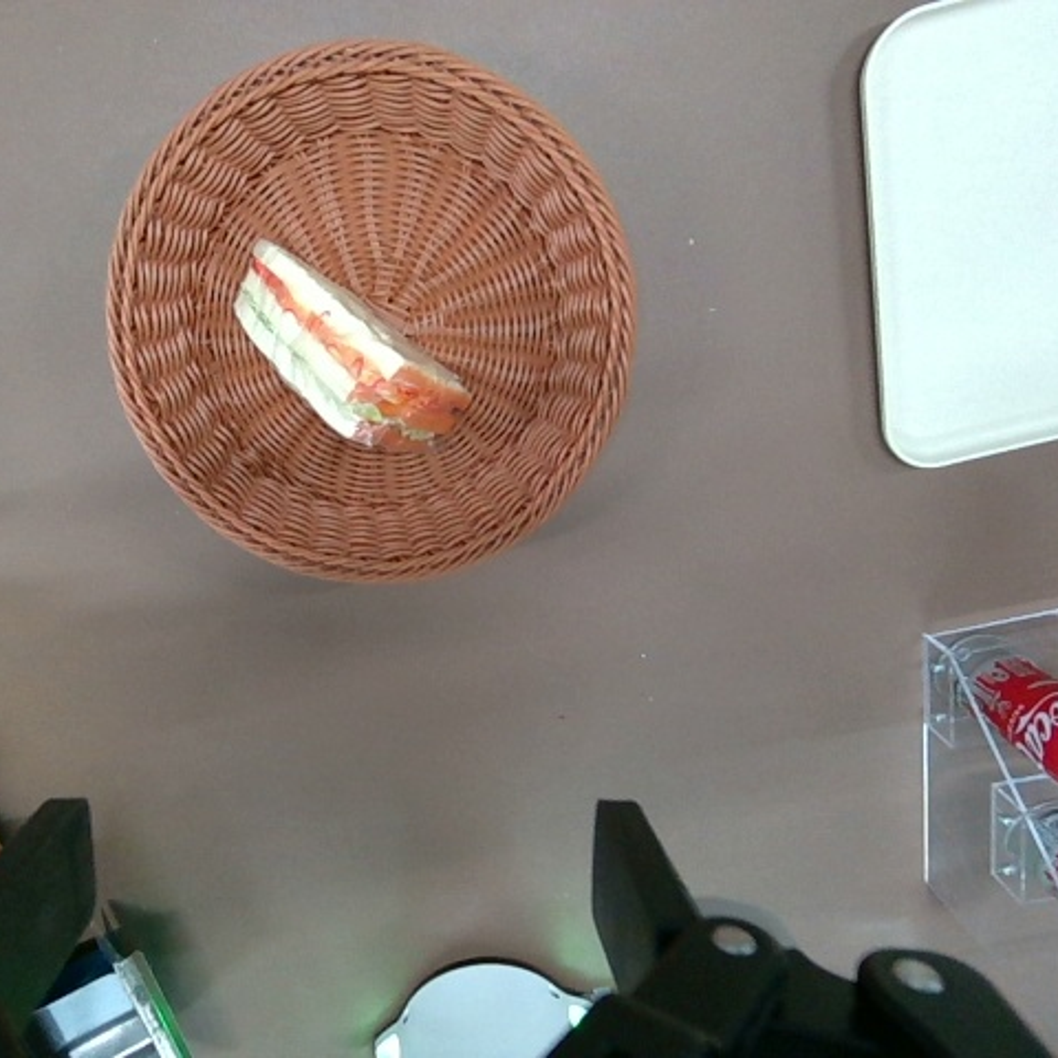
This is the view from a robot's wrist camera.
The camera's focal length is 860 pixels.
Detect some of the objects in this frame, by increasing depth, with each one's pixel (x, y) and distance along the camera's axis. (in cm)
wrapped sandwich: [369, 382], 41.4 cm
brown wicker basket: [415, 177], 48.7 cm

